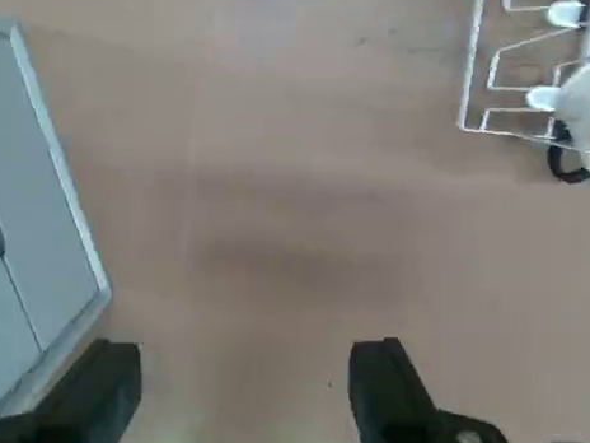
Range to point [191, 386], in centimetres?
About 67.4 centimetres from the camera.

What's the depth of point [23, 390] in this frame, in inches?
16.8 inches or so.

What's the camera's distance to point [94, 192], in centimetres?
It's roughly 59.6 centimetres from the lens.

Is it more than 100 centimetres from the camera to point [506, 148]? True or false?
false

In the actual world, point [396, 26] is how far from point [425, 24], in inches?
About 1.3 inches apart.

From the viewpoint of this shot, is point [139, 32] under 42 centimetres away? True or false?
false

